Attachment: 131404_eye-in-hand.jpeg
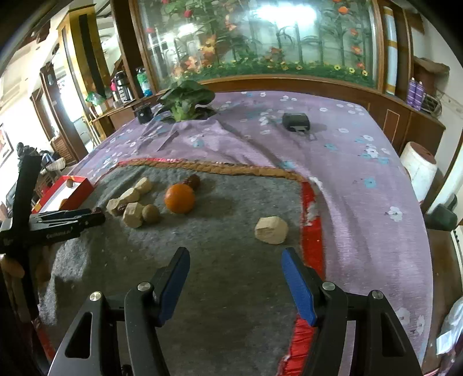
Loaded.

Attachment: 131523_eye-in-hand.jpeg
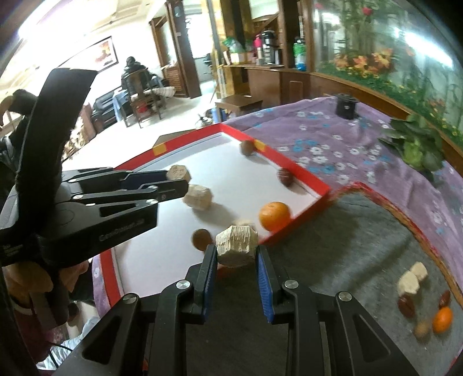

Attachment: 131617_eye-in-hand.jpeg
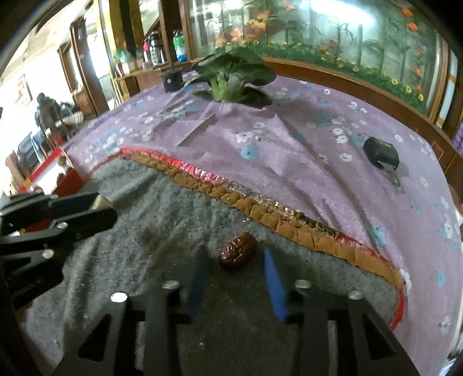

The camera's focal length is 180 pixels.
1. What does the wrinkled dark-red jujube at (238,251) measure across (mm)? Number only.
18
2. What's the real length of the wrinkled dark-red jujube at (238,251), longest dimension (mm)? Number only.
30
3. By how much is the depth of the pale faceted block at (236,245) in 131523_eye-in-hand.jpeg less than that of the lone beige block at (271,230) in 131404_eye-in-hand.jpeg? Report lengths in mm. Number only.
34
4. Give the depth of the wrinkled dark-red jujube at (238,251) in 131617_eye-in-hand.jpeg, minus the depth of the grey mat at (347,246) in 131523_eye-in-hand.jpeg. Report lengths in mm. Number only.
-50
